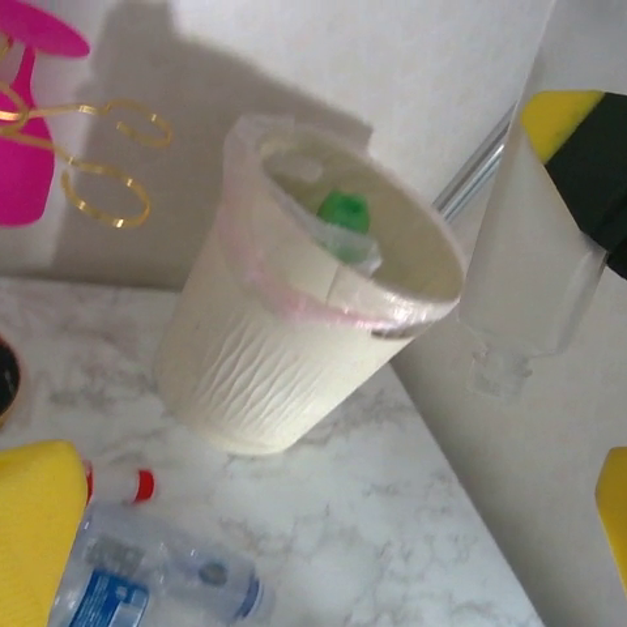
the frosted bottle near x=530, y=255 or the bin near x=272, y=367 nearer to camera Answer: the frosted bottle
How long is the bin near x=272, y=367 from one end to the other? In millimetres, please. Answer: 436 mm
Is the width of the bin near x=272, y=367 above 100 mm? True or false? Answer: true
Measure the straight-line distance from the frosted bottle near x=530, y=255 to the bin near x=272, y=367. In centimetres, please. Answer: 30.7 cm
